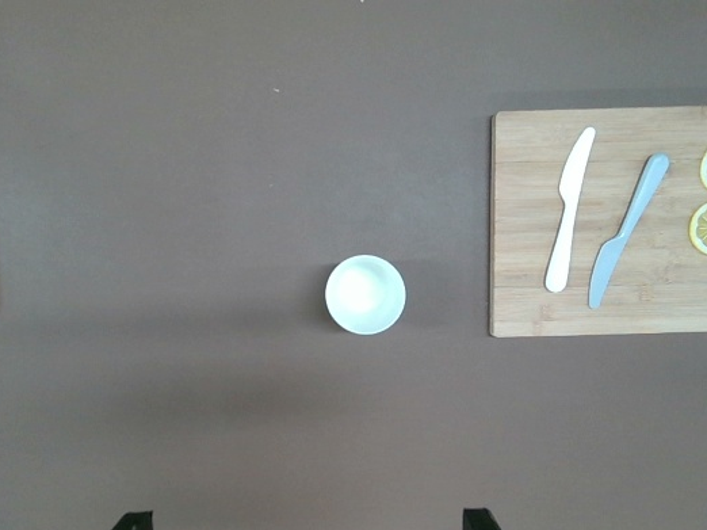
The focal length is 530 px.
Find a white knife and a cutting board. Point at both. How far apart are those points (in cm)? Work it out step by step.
White knife: at (576, 163), depth ~ 55.0 cm
Cutting board: at (669, 288), depth ~ 57.2 cm
Gap across the image ~ 17.2 cm
Depth gap = 57.2 - 55.0 = 2.2 cm
Total distance = sqrt(gap across the image**2 + depth gap**2) = sqrt(17.2**2 + 2.2**2) = 17.3 cm
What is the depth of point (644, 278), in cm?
57.0
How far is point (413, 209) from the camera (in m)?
0.572
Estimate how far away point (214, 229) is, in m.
0.574
